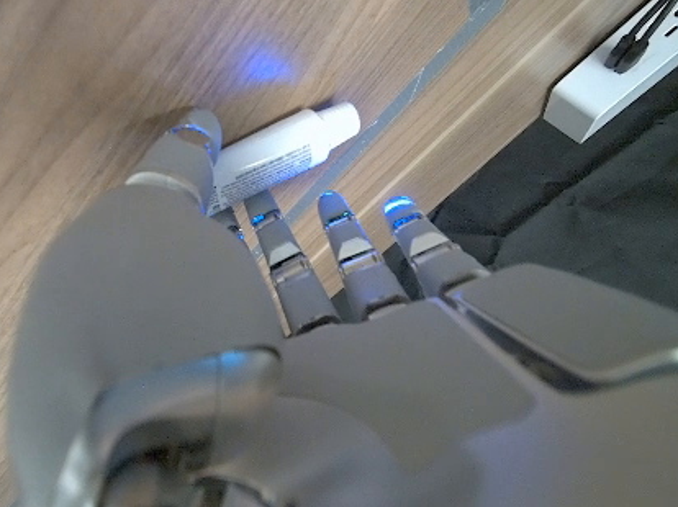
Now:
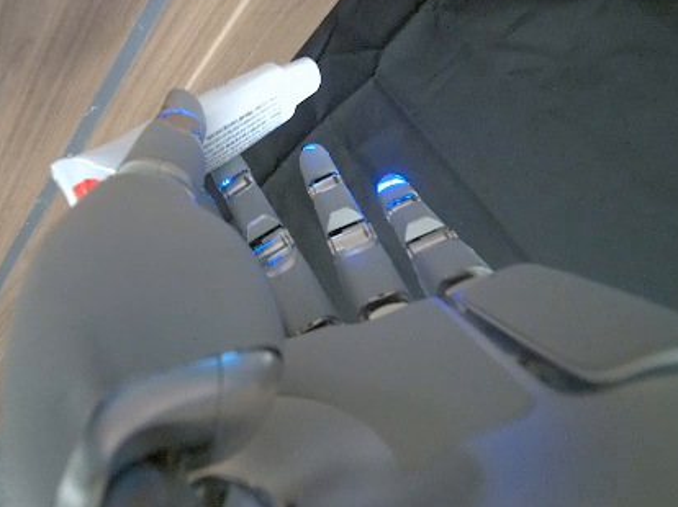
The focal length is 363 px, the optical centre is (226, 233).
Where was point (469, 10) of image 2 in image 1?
[618, 212]
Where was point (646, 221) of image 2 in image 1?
out of view
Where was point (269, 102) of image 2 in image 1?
moved
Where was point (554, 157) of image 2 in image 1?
out of view
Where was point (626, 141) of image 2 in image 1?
out of view
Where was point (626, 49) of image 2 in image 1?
out of view
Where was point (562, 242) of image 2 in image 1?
out of view
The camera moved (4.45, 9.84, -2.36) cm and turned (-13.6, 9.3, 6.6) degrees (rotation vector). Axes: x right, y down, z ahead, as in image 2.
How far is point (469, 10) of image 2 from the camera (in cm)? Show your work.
Same point in image 1: (618, 212)
Lens distortion: small, but non-square pixels can throw off triangulation
Depth ≈ 48.5 cm
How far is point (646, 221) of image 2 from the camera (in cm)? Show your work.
Same point in image 1: out of view, so can't triangulate
Depth ≈ 44.6 cm
